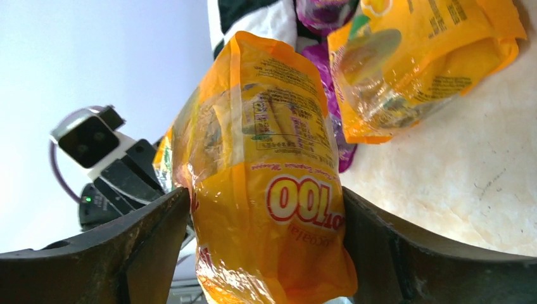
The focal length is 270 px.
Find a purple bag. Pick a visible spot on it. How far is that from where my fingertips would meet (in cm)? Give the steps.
Where the fingertips would meet: at (261, 191), depth ≈ 14.9 cm
Purple bag: at (316, 52), depth ≈ 39.5 cm
Forward = object depth − fingertip depth = 39.5 − 14.9 = 24.6 cm
Right of the fingertips ≈ 7.3 cm
Down from the fingertips ≈ -16.7 cm
Total distance = √(forward² + right² + down²) = √(24.6² + 7.3² + (-16.7)²) = 30.6 cm
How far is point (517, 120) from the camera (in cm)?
18.3
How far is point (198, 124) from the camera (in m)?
0.145
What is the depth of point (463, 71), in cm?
18.5
